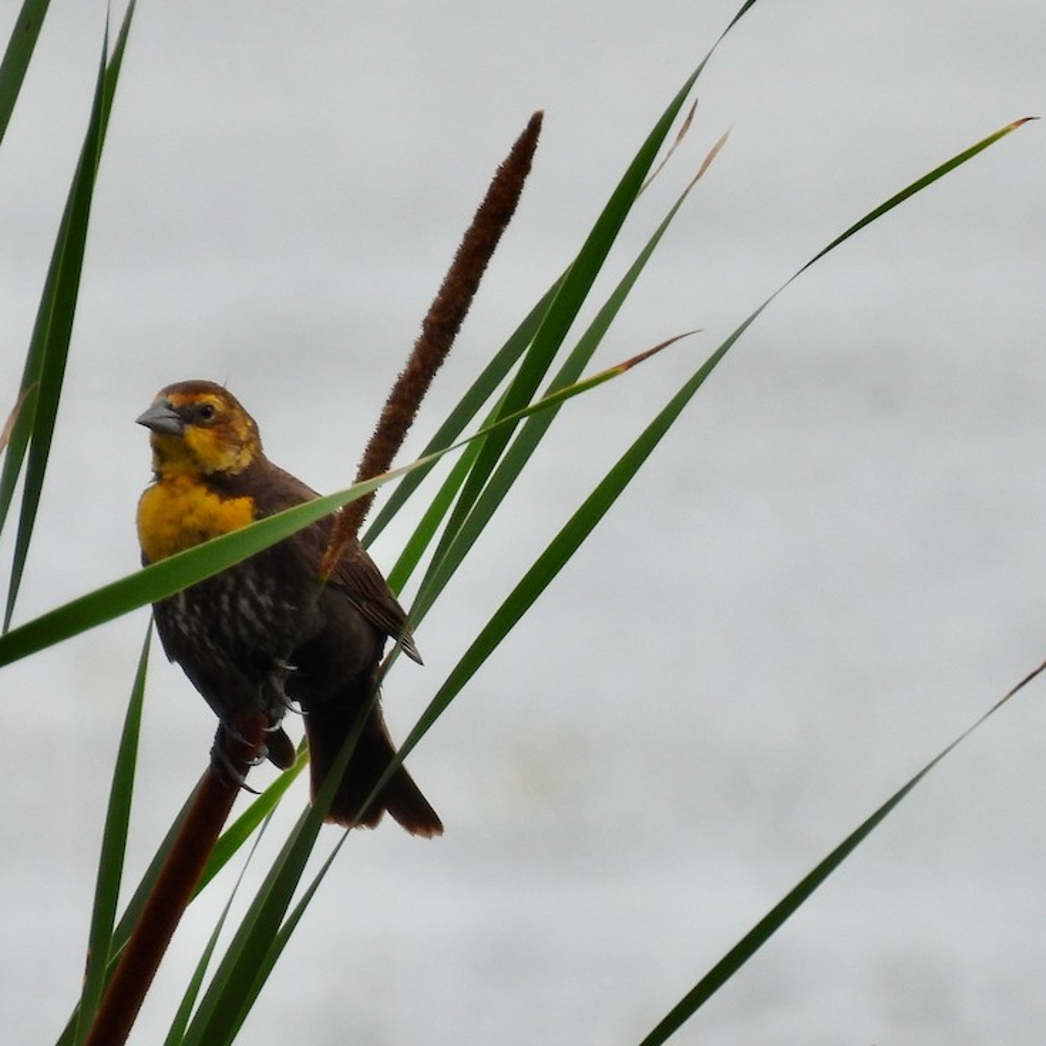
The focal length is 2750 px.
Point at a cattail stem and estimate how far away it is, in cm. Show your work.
Location: (439, 330)
Edge pixels: (323, 577), (541, 111)
Size in the image = sqrt((541 - 323)^2 + (577 - 111)^2) = 514 px
Physical size: about 21.9 cm
Distance = focal length * physical size / size in the image = 2750 * 21.9 / 514 = 117.2 cm
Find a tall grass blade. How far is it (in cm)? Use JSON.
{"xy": [799, 897], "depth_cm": 108.9}
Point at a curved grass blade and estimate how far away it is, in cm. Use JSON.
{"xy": [164, 579], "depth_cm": 103.0}
